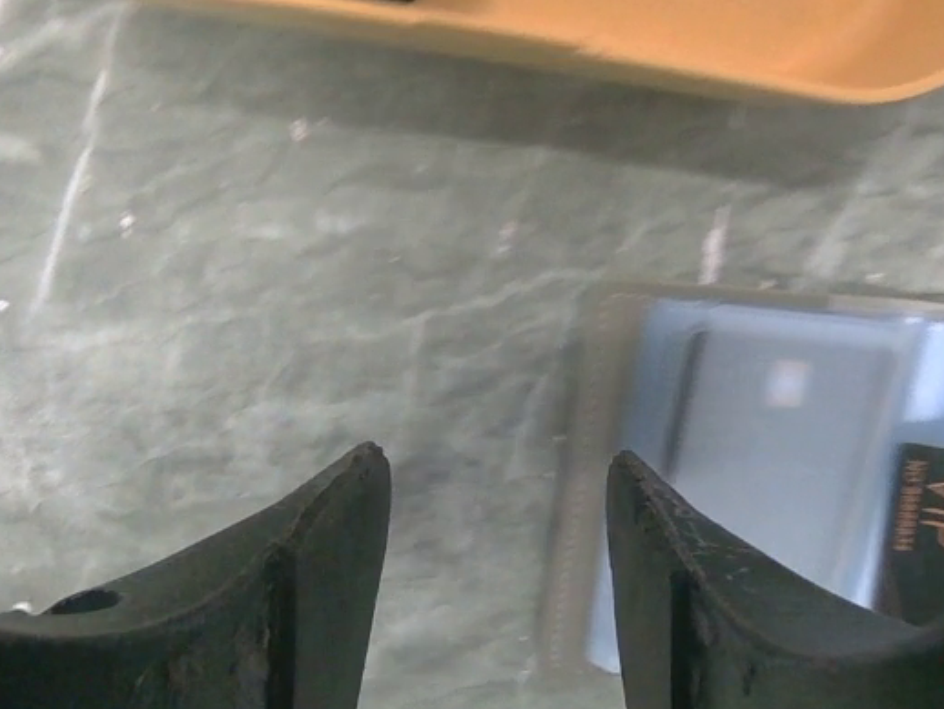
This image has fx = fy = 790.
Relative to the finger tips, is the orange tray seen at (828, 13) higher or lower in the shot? Higher.
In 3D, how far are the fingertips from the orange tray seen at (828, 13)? Roughly 11.7 cm.
